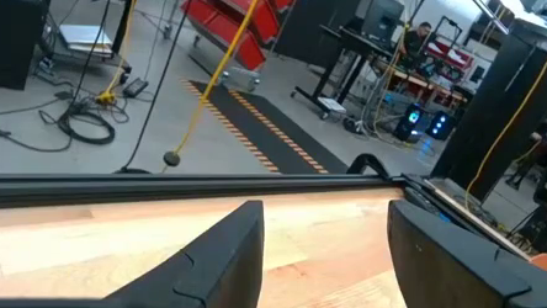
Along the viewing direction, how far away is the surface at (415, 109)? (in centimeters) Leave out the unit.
481.0
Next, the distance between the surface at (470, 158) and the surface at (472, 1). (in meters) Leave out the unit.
2.053
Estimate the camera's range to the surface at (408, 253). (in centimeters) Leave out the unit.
8.9
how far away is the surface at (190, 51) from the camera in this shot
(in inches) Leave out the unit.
175.5
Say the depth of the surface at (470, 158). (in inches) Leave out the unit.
149.5
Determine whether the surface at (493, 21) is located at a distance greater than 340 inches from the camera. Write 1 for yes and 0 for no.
0
